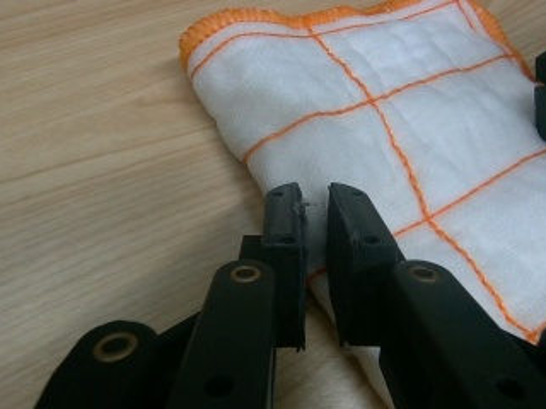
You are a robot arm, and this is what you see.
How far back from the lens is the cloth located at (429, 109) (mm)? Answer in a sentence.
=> That's 133 mm.
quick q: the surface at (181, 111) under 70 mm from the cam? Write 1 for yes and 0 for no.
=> 0
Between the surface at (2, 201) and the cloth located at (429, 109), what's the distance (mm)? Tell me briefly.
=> roughly 139 mm
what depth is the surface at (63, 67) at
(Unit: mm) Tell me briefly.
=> Estimated at 125 mm.
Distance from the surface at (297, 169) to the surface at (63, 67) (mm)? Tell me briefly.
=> 88 mm or so.
